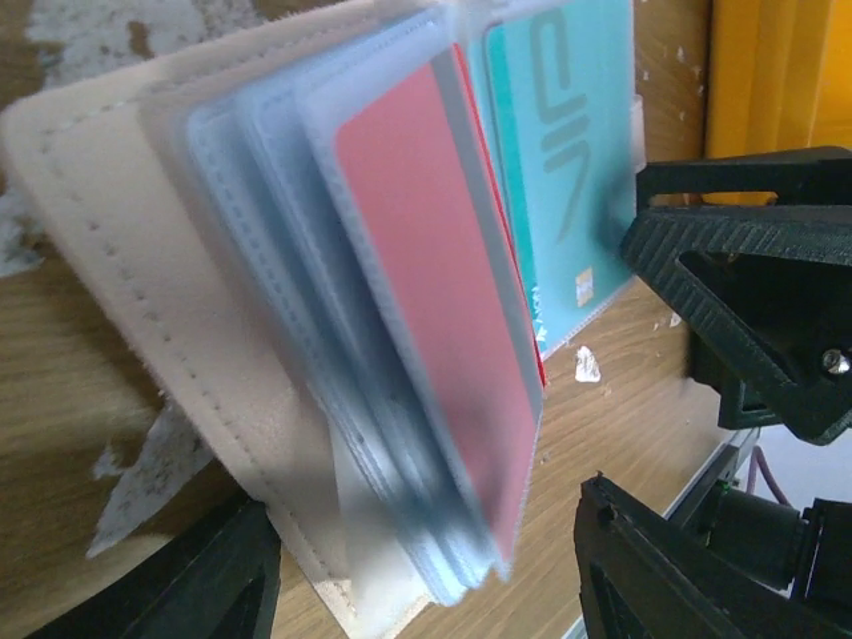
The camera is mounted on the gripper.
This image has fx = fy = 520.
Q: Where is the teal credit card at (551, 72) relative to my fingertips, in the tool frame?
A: right 0.029m, up 0.073m, forward 0.064m
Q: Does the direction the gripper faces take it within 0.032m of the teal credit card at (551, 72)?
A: no
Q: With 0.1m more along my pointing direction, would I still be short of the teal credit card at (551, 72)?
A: no
